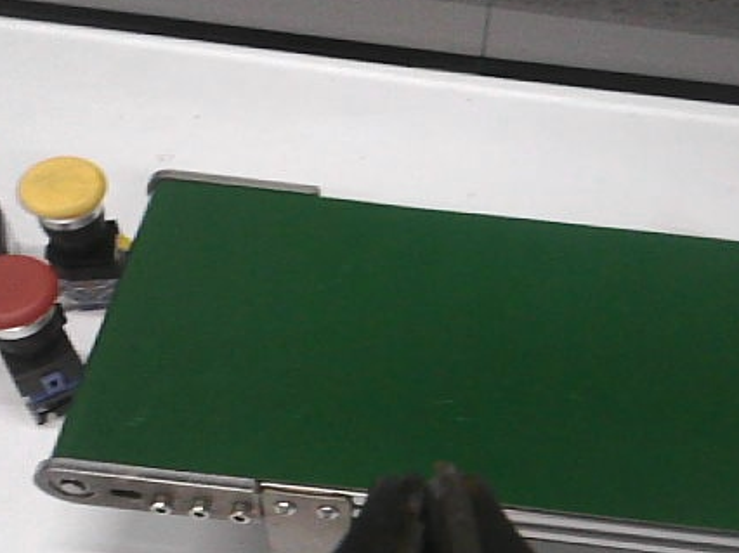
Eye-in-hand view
teleop here, will the yellow button at [61, 186] fit between the pads at 0.015 metres open?
no
